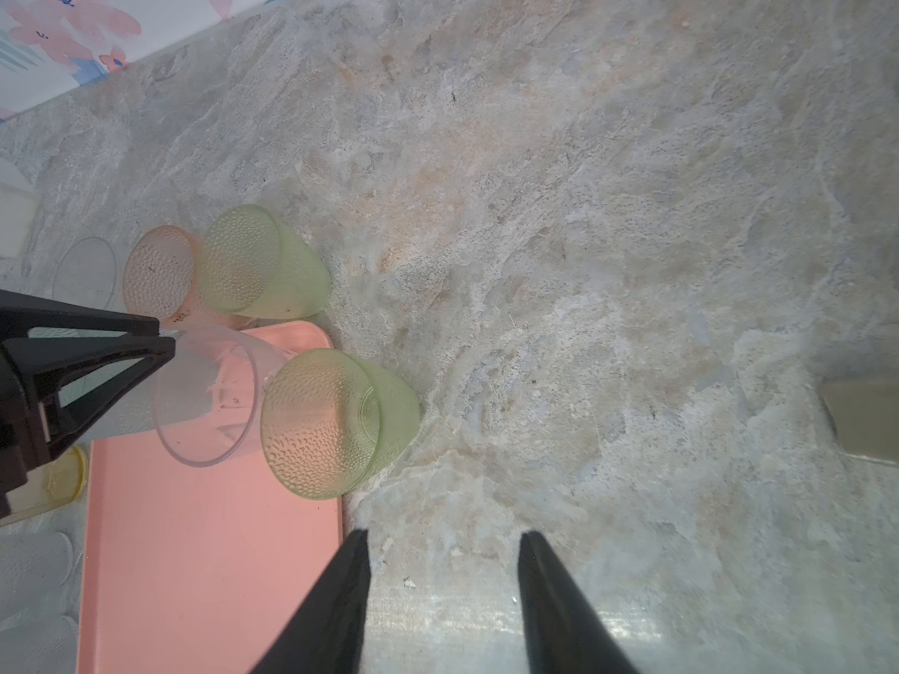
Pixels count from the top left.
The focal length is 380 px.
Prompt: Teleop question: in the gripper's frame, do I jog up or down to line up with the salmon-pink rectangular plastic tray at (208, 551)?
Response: Down

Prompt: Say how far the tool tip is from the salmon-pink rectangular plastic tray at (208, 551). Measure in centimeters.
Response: Around 33.4 cm

